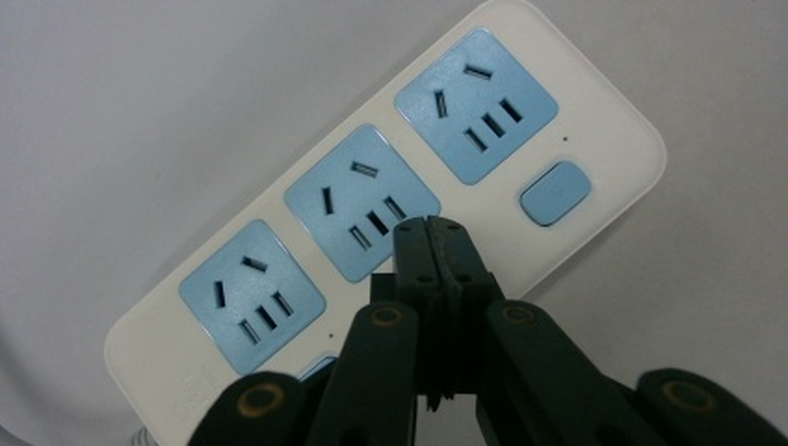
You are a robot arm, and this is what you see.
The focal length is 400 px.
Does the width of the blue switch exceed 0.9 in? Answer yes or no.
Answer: no
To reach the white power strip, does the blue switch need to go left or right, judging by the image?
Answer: left
